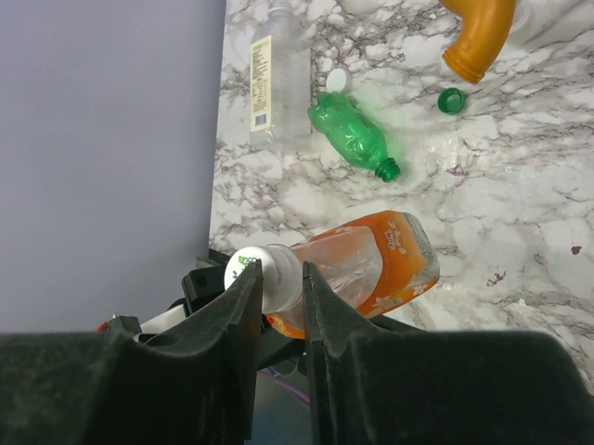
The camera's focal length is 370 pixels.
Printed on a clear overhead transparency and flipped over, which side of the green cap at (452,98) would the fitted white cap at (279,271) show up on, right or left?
right
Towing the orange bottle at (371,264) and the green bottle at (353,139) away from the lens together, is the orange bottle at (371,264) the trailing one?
yes
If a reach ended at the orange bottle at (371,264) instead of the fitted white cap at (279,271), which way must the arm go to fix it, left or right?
left
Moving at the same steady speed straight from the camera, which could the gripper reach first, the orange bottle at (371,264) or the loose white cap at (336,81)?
the orange bottle
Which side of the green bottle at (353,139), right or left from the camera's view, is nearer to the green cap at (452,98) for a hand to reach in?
right
